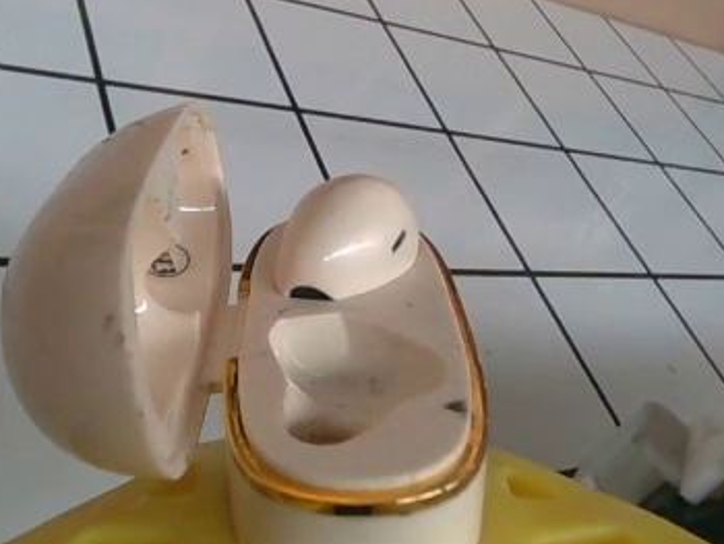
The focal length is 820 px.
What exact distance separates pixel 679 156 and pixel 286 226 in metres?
0.577

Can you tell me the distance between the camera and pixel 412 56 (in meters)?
0.499

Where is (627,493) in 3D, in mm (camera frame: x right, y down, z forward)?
(51, 43, 165)

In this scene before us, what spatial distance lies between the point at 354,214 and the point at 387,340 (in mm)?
14

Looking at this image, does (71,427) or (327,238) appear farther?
(327,238)

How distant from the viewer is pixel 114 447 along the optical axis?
6.2 centimetres

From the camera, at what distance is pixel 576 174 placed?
50.6 centimetres

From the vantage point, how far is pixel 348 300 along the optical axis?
0.082 metres

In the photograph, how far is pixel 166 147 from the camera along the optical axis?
0.252ft

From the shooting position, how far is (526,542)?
0.232ft

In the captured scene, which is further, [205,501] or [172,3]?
[172,3]

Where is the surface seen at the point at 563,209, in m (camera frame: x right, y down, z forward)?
(0.114, -0.036, 0.468)

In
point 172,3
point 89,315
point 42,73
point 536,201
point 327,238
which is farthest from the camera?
point 536,201

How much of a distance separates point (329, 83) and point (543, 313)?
0.162 m

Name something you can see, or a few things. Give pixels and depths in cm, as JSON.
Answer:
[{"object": "charging case", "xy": [354, 493], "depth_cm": 6.0}, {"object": "seated earbud", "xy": [344, 245], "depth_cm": 8.3}, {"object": "hollow socket", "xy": [334, 391], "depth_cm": 7.4}]

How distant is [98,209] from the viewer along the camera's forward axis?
0.212ft

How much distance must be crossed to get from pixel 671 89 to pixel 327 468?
707 mm

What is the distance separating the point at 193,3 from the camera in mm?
416
